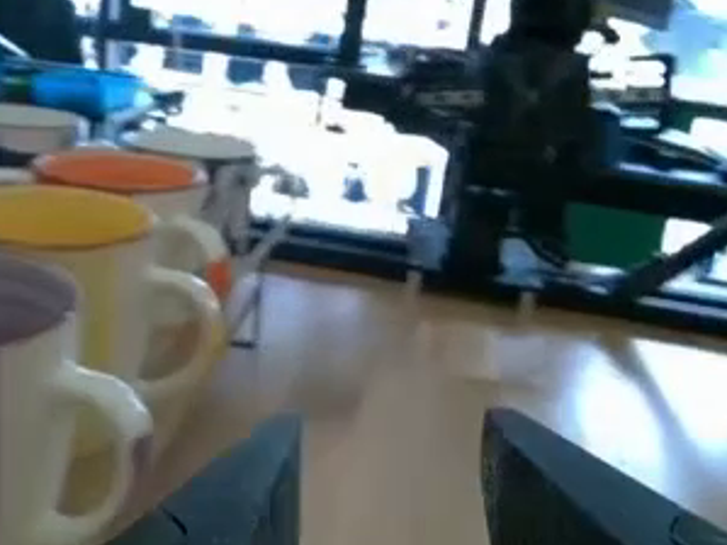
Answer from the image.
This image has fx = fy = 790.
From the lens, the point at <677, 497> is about 46.3 centimetres away.
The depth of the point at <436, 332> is 65.7 centimetres.
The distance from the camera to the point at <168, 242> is 38.0 centimetres.
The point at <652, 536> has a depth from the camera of 7.0 centimetres.
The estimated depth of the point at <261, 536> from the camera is 7.0 centimetres.
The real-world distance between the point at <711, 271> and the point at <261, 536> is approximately 83.0 centimetres.
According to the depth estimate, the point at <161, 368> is 34.7 centimetres from the camera.
